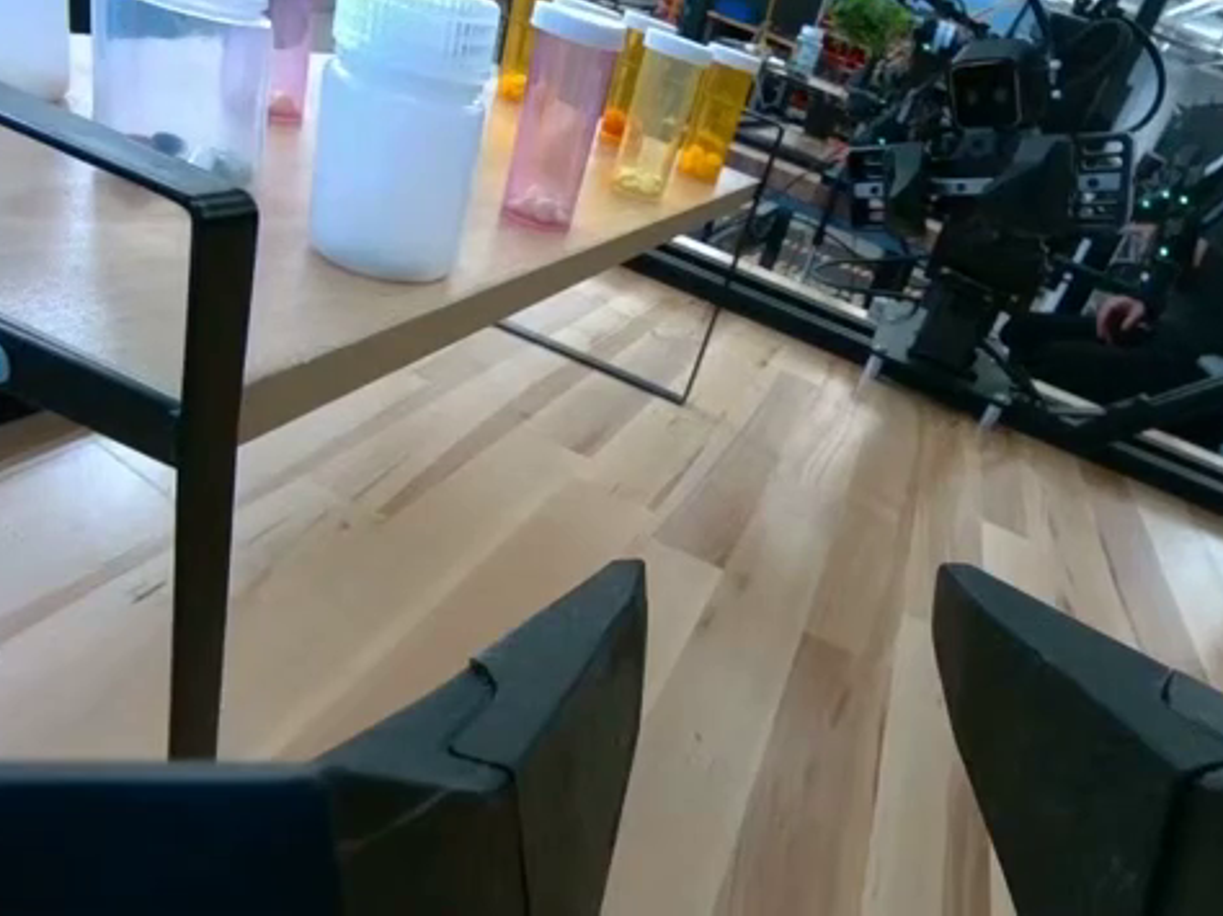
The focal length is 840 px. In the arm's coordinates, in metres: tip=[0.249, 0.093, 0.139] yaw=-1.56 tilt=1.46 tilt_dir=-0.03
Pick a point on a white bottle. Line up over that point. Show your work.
White bottle: at (406, 76)
Spot straight below the gripper: below the picture
Offset right in the picture ≈ -0.090 m
Offset up in the picture ≈ 0.093 m
Picture right, in the arm's axes = (cos(yaw), sin(yaw)) = (cos(-1.56), sin(-1.56)) = (0.011, -1.000)
Picture up, in the arm's axes = (-sin(yaw), cos(yaw)) = (1.000, 0.011)
Move = offset right × picture right + offset up × picture up = -0.090 × (0.011, -1.000) + 0.093 × (1.000, 0.011) = (0.092, 0.091) m
Target = tip + move = (0.249, 0.093) + (0.092, 0.091) = (0.341, 0.184) m
Length of the move = √(0.092² + 0.091²) = 0.129 m
Already lined up (within 0.02 m)? 0.129 ≥ 0.02, so no
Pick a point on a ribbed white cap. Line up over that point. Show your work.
Ribbed white cap: at (419, 27)
Spot straight below the gripper: below the picture
Offset right in the picture ≈ -0.090 m
Offset up in the picture ≈ 0.096 m
Picture right, in the arm's axes = (cos(yaw), sin(yaw)) = (cos(-1.56), sin(-1.56)) = (0.011, -1.000)
Picture up, in the arm's axes = (-sin(yaw), cos(yaw)) = (1.000, 0.011)
Move = offset right × picture right + offset up × picture up = -0.090 × (0.011, -1.000) + 0.096 × (1.000, 0.011) = (0.095, 0.091) m
Target = tip + move = (0.249, 0.093) + (0.095, 0.091) = (0.344, 0.184) m
Length of the move = √(0.095² + 0.091²) = 0.132 m
Already lined up (within 0.02 m)? 0.132 ≥ 0.02, so no
